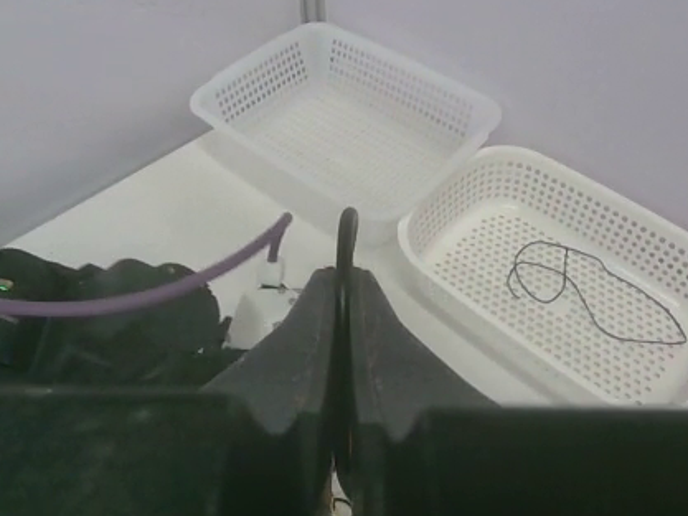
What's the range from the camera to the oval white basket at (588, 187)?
760 millimetres
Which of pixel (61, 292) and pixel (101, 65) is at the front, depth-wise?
Pixel (61, 292)
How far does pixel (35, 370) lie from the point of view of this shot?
359 millimetres
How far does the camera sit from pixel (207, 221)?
843 millimetres
